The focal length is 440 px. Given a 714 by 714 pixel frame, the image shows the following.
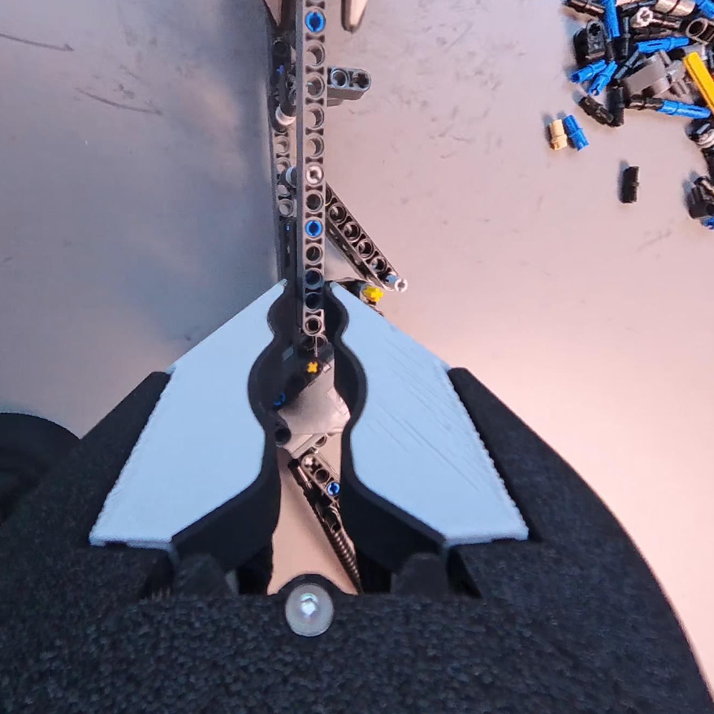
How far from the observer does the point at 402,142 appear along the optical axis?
0.189 m

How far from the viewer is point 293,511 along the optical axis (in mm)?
209

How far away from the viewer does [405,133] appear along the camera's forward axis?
0.189 m

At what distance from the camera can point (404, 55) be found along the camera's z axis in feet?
0.601

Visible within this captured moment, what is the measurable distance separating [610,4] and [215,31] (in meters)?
0.170

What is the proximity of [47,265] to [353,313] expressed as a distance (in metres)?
0.142

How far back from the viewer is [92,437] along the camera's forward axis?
75 millimetres

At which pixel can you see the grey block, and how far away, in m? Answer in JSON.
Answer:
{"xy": [314, 415], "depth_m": 0.161}

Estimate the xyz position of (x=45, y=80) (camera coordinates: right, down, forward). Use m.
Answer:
(-0.126, -0.111, 0.155)

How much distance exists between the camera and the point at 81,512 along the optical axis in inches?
2.52

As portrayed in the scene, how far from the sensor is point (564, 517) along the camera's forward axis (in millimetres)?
72

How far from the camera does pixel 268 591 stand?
0.697 ft

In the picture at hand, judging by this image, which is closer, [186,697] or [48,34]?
[186,697]

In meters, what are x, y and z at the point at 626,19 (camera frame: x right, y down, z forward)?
(0.117, -0.150, 0.197)

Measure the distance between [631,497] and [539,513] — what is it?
0.684ft

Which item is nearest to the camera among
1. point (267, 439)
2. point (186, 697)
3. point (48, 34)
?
point (186, 697)

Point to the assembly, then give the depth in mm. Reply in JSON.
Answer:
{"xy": [314, 126], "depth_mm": 125}

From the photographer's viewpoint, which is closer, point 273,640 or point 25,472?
point 273,640
